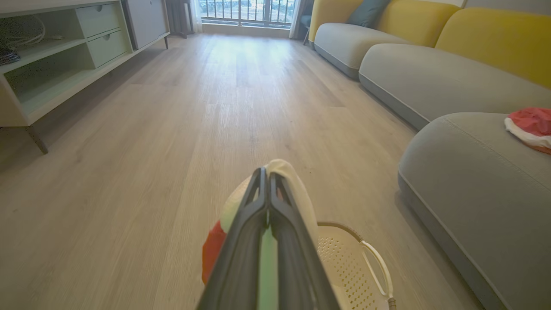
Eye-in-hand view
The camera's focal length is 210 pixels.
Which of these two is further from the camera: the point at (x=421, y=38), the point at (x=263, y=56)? the point at (x=263, y=56)
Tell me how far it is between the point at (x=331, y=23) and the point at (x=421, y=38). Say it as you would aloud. one hundred ten centimetres
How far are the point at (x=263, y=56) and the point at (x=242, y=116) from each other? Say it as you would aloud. one hundred forty-seven centimetres
